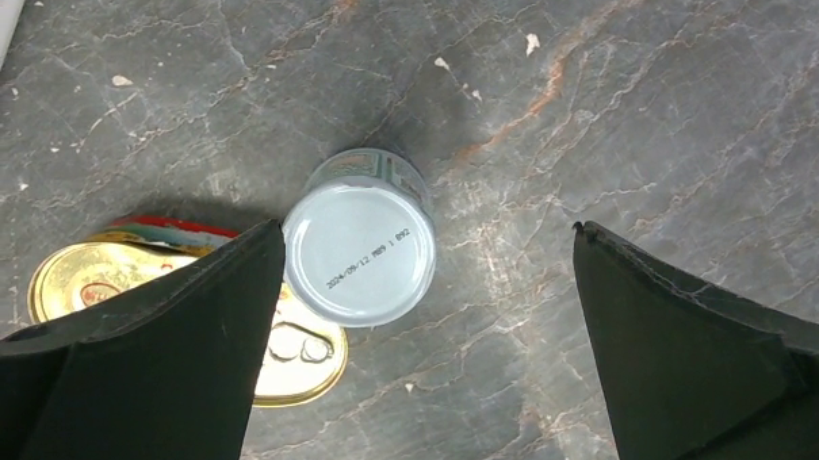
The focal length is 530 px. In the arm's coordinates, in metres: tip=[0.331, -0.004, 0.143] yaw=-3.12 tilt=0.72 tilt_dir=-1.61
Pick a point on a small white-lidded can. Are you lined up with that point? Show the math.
Small white-lidded can: pixel (359, 233)
Where the gripper would land, going straight down: (419, 193)
Error right in the image ≈ -0.024 m
Error up in the image ≈ -0.015 m
Image right, in the arm's axes = (cos(yaw), sin(yaw)) = (cos(-3.12), sin(-3.12)) = (-1.000, -0.022)
Image up, in the arm's axes = (-sin(yaw), cos(yaw)) = (0.022, -1.000)
Move = error right * image right + error up * image up = -0.024 * (-1.000, -0.022) + (-0.015) * (0.022, -1.000) = (0.024, 0.016) m
Target = tip + move = (0.331, -0.004) + (0.024, 0.016) = (0.355, 0.012) m
Length of the move = sqrt(0.024^2 + 0.016^2) = 0.029 m
Lined up (within 0.02 m)? 0.029 >= 0.02, so no
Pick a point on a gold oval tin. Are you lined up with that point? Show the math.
Gold oval tin: pixel (83, 275)
Where the gripper would land, going straight down: (419, 193)
Error right in the image ≈ -0.154 m
Error up in the image ≈ -0.041 m
Image right, in the arm's axes = (cos(yaw), sin(yaw)) = (cos(-3.12), sin(-3.12)) = (-1.000, -0.022)
Image up, in the arm's axes = (-sin(yaw), cos(yaw)) = (0.022, -1.000)
Move = error right * image right + error up * image up = -0.154 * (-1.000, -0.022) + (-0.041) * (0.022, -1.000) = (0.153, 0.044) m
Target = tip + move = (0.331, -0.004) + (0.153, 0.044) = (0.484, 0.040) m
Length of the move = sqrt(0.153^2 + 0.044^2) = 0.159 m
Lined up (within 0.02 m)? 0.159 >= 0.02, so no
